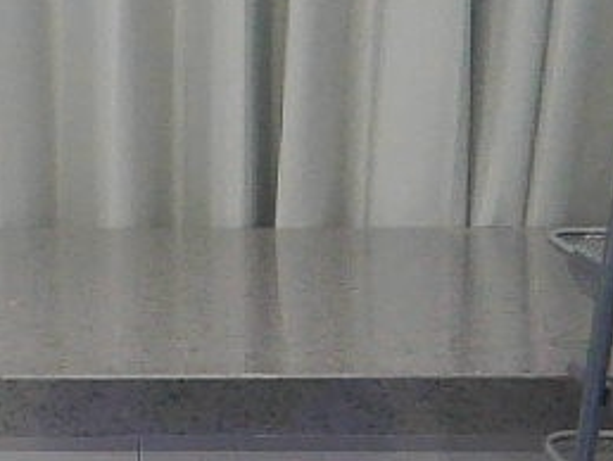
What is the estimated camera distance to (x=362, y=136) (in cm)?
132.6

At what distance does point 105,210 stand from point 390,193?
0.32m

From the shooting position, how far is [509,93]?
131.1 cm

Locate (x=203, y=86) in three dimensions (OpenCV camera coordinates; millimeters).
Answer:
(-116, -160, 1306)

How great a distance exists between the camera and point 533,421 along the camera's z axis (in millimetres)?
743

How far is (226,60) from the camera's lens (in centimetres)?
128.9

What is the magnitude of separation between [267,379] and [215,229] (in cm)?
59.0

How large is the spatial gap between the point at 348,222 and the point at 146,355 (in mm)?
606

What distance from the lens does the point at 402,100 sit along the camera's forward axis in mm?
1309

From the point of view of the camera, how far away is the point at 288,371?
735mm

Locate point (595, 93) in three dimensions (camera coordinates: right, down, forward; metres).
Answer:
(0.315, -0.149, 1.341)

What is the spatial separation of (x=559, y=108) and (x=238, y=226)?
370 mm

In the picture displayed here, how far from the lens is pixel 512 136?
4.335 feet

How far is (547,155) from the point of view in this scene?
1323 millimetres

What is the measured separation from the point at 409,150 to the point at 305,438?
0.64 meters

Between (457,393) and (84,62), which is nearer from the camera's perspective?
(457,393)

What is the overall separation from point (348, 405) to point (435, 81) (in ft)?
2.12

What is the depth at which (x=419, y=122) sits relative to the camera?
1.32 metres

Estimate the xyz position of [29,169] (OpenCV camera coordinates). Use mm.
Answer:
(-317, -70, 1319)
